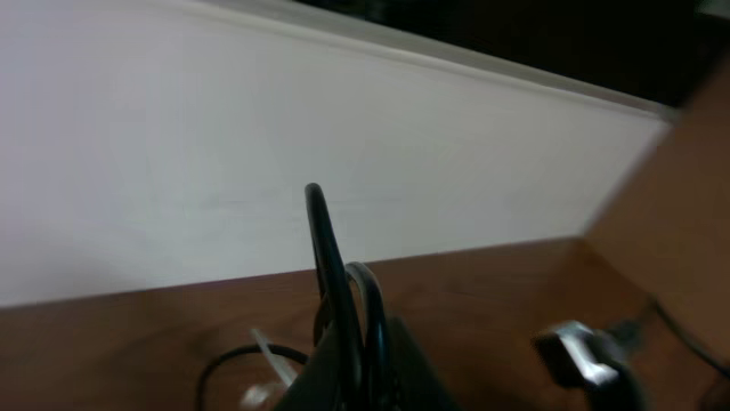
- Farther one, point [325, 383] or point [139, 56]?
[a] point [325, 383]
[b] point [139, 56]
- [b] point [139, 56]
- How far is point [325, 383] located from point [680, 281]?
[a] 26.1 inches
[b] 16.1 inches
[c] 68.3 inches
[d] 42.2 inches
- [d] 42.2 inches
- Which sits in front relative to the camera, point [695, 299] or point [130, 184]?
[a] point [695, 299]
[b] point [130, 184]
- [b] point [130, 184]
